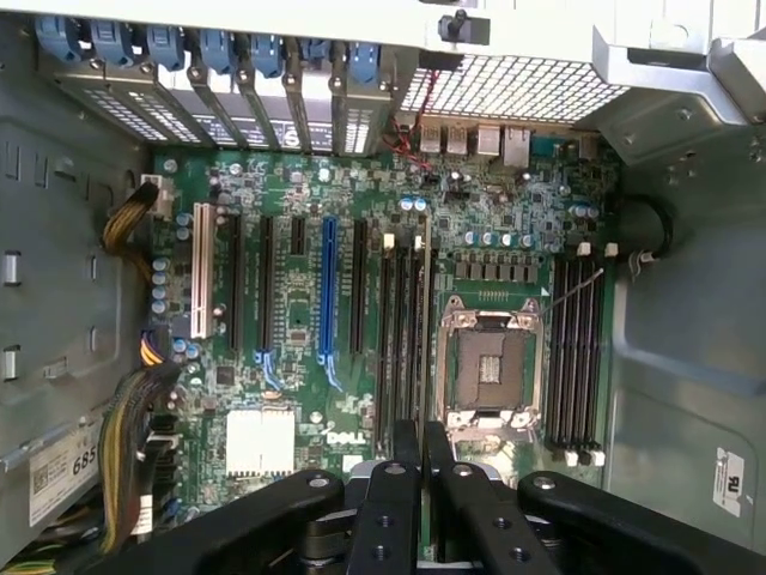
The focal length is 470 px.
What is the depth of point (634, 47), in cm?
19.6
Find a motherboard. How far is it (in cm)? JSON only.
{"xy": [339, 298], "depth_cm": 32.2}
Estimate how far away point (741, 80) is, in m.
0.194
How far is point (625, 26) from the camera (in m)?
0.194
